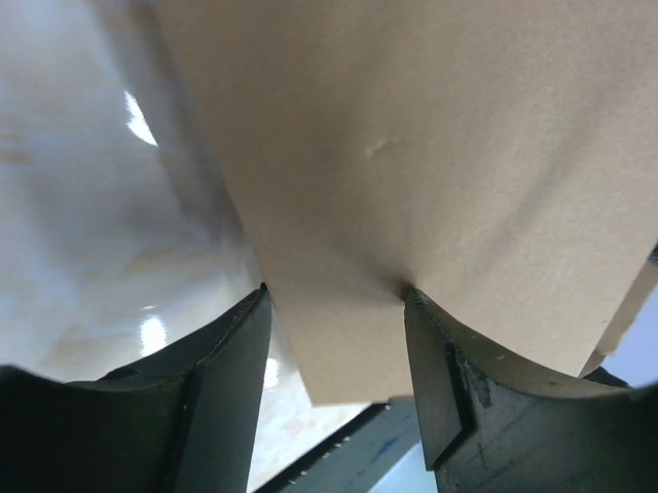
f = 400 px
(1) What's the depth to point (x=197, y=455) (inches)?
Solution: 2.9 in
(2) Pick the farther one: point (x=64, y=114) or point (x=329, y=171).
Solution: point (x=329, y=171)
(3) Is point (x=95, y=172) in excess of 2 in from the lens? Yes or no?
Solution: yes
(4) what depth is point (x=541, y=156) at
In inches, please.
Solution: 5.1 in
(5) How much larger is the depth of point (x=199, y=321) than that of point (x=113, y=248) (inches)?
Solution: 1.5 in
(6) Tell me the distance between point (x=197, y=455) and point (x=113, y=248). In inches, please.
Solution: 2.9 in
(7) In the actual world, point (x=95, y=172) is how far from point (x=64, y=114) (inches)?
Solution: 0.6 in
